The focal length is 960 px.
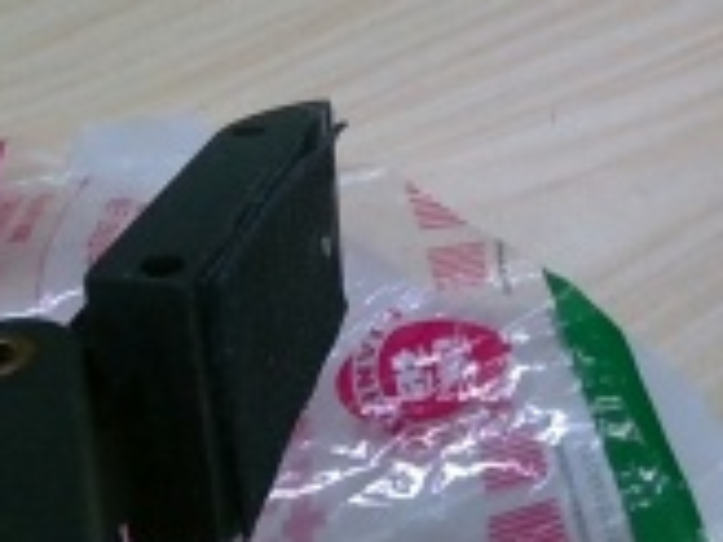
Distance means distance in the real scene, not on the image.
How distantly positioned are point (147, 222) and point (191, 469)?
0.067 feet

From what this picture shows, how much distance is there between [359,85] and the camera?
0.787 ft

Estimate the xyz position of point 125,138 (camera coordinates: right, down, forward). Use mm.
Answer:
(-51, -30, 228)

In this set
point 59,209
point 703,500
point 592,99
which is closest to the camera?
point 703,500

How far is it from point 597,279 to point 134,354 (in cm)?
15.2

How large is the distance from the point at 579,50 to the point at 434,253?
0.10m

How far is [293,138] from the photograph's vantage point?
0.10 m

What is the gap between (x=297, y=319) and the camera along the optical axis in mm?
93

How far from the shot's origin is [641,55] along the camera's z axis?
24.3cm

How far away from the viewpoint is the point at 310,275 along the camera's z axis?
9.6cm

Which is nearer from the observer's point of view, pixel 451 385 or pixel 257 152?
pixel 257 152

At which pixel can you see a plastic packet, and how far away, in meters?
(513, 526), 0.157 meters

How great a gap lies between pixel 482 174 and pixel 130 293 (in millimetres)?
159

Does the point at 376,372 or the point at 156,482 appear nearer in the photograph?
the point at 156,482

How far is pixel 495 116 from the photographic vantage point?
23.5cm

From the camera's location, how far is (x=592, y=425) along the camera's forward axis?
163mm

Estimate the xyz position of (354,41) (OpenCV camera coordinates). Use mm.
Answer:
(-1, -59, 247)

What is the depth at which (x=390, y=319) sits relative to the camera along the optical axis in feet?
0.58
